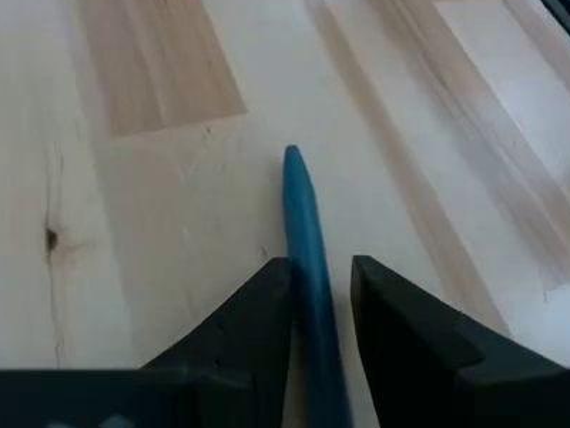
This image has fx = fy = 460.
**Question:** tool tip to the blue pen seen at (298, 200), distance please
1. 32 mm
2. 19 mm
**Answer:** 2.

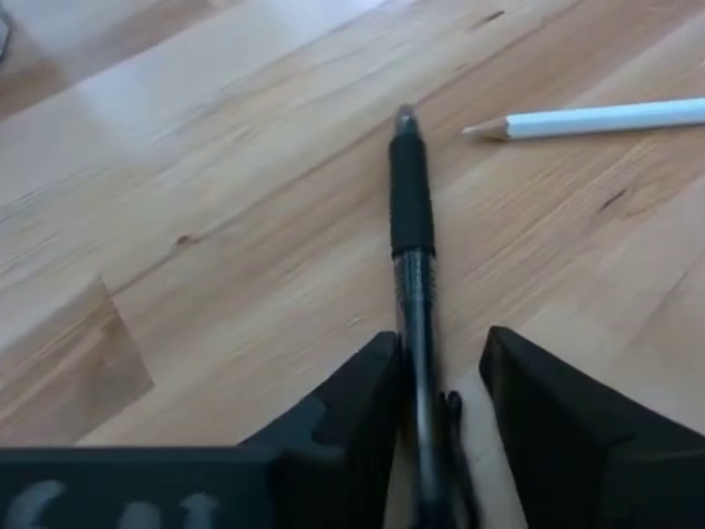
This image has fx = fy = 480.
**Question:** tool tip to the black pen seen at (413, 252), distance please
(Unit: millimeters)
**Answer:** 24 mm

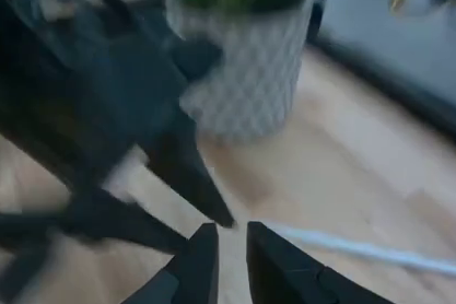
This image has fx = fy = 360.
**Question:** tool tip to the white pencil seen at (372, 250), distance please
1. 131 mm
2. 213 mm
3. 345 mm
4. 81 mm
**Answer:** 2.

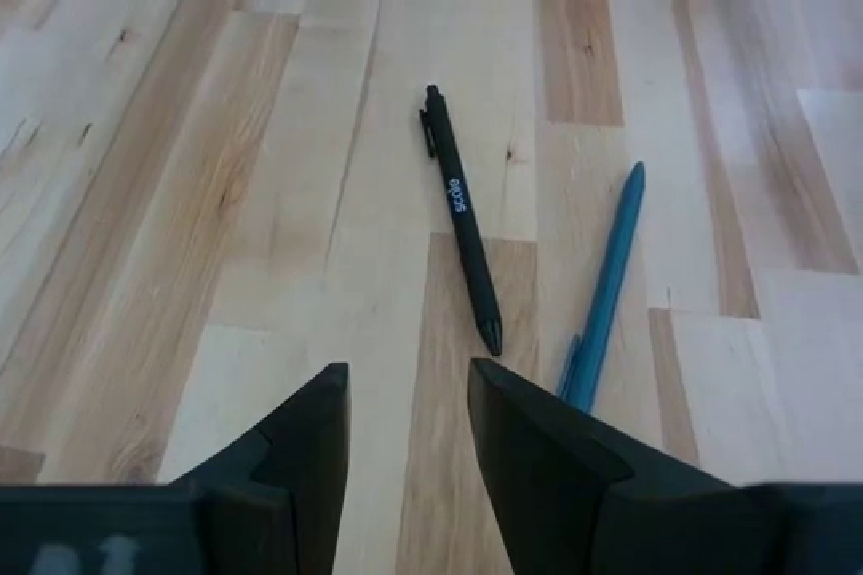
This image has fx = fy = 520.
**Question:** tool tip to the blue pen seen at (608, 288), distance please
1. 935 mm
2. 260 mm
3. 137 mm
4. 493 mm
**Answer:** 3.

